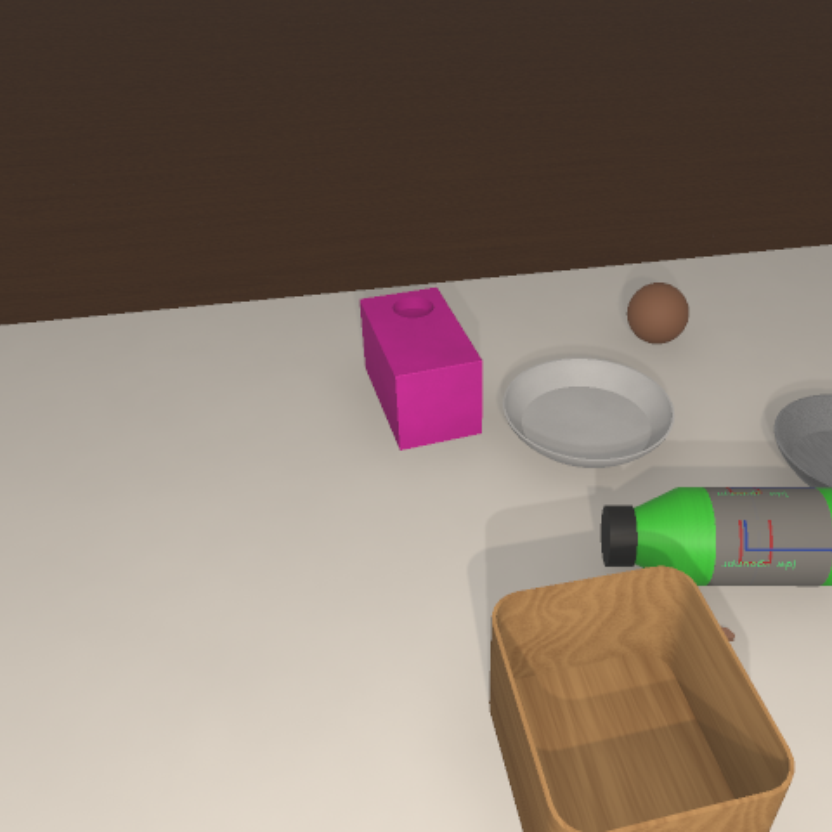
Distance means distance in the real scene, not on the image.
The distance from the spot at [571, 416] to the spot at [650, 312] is 4.1in.
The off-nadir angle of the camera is 52°.
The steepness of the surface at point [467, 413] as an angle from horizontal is 90°.
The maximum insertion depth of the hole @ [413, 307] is 0.3in.
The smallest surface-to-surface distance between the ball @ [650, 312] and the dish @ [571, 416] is 1.9in.
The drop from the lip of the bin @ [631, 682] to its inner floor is 2.3in.
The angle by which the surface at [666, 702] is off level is 0°.
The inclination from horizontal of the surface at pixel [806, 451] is 0°.
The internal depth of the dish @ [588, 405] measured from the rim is 0.6in.
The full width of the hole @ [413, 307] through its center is 1.0in.
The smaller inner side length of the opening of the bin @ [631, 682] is 3.3in.
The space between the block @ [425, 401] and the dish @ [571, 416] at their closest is 0.5in.
